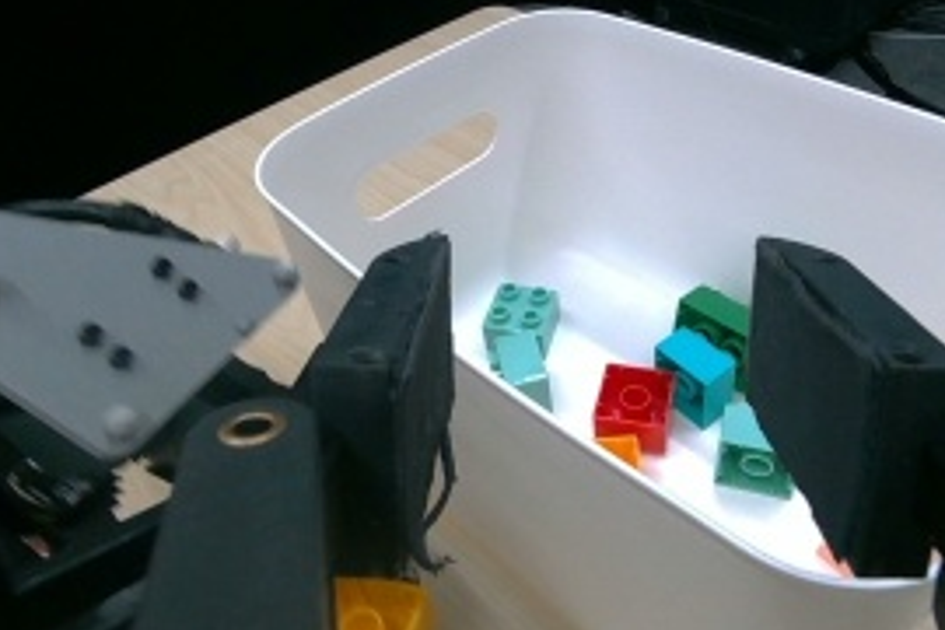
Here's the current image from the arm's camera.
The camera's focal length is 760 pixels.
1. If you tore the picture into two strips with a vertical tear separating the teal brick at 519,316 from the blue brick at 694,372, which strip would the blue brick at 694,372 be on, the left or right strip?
right
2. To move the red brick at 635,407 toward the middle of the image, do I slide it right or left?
left
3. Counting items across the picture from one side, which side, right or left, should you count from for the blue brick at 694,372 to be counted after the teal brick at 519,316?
left
